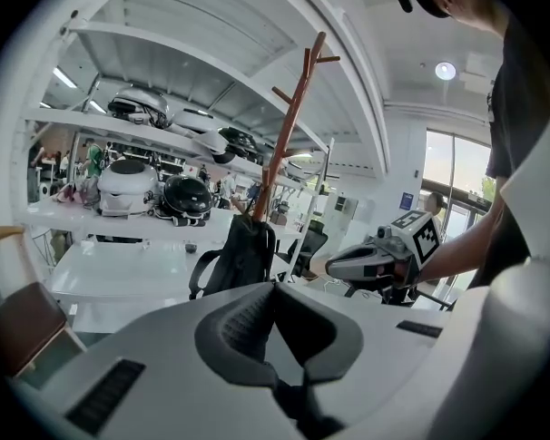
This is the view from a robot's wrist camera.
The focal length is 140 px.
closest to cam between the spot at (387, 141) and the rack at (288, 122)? the rack at (288, 122)
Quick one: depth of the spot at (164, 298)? about 62.9 cm
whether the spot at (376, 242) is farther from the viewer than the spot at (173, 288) no
